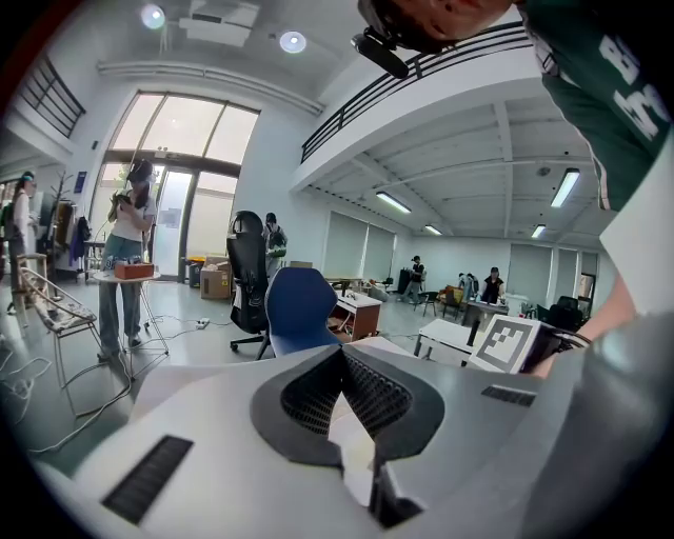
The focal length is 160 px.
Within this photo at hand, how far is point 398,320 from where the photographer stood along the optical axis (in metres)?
3.22

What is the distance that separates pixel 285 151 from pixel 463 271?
21.207 feet

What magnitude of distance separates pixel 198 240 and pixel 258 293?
2976 mm

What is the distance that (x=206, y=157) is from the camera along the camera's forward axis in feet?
7.81

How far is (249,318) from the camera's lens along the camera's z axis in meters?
0.99

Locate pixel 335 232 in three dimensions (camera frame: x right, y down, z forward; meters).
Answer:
(-0.102, -1.051, 4.453)

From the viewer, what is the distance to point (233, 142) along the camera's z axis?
2642 mm

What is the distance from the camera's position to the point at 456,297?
11.063ft

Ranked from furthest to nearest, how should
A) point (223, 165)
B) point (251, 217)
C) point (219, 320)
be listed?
point (223, 165), point (219, 320), point (251, 217)

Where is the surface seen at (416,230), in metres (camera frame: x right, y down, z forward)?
(3.014, -1.520, 5.746)

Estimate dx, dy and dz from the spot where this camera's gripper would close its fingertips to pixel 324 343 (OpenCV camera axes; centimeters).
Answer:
(-9.0, 38.0, 75.9)

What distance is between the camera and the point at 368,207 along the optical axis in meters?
4.79

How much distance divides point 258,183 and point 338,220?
2.32 meters

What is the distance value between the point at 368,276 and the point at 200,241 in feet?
16.13

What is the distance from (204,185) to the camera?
2.55 metres

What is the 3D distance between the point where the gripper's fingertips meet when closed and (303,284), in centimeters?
88.9

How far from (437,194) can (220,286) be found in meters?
4.56

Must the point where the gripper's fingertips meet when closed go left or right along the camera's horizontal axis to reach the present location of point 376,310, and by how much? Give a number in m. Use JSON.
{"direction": "right", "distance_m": 0.419}

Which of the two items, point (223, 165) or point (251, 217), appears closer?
point (251, 217)

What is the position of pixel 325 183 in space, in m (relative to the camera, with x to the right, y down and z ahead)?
(-0.305, -1.998, 3.452)

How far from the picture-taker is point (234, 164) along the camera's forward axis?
2.77 meters

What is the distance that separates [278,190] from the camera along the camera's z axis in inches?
128.91

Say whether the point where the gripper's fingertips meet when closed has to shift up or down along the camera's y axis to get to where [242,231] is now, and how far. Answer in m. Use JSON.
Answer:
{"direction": "up", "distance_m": 0.314}

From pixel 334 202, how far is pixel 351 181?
1037mm

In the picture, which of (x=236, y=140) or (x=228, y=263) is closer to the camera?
(x=228, y=263)

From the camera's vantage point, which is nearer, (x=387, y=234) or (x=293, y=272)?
(x=293, y=272)

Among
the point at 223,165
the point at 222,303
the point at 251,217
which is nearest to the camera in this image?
the point at 251,217
